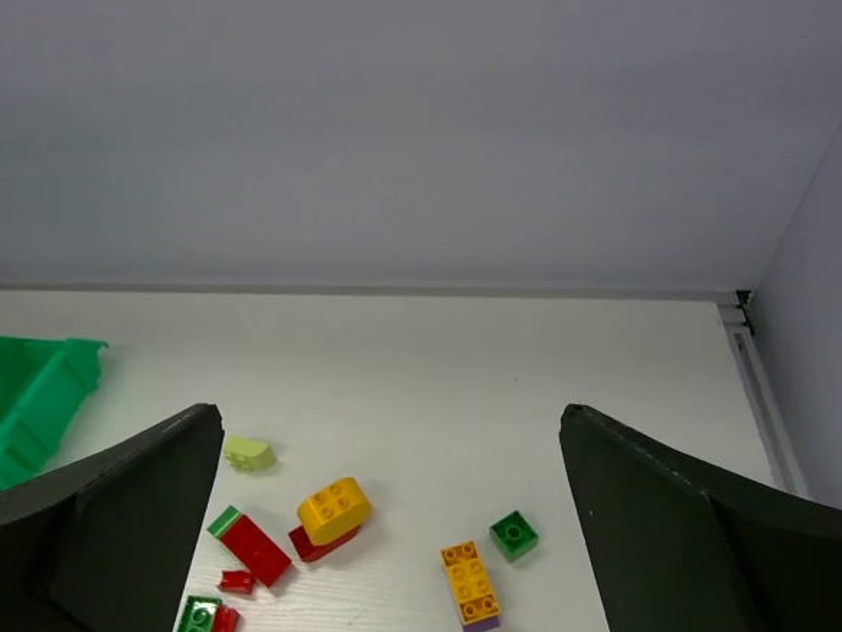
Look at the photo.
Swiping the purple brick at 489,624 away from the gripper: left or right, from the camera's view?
right
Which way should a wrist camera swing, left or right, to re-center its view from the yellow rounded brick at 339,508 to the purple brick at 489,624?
right
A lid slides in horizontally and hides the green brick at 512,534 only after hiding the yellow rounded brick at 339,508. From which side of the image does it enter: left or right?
left
